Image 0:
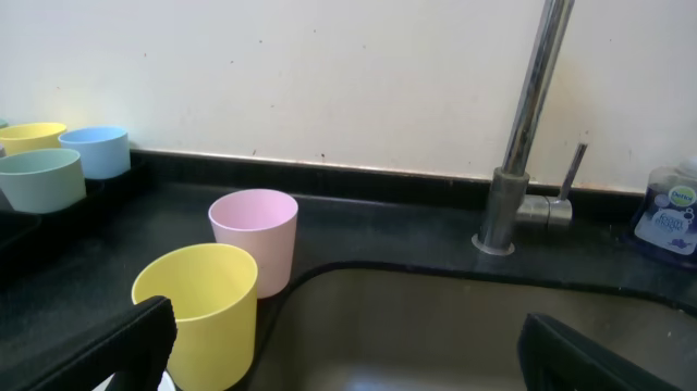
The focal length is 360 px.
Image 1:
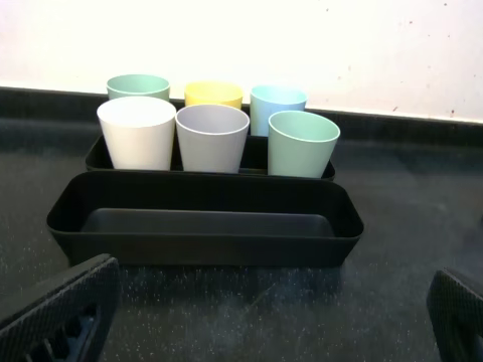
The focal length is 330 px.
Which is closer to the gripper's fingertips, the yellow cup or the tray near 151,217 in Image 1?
tray
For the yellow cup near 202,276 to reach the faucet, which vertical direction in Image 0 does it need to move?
up
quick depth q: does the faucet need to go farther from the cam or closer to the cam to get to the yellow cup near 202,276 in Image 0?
closer
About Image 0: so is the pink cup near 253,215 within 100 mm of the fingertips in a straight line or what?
no
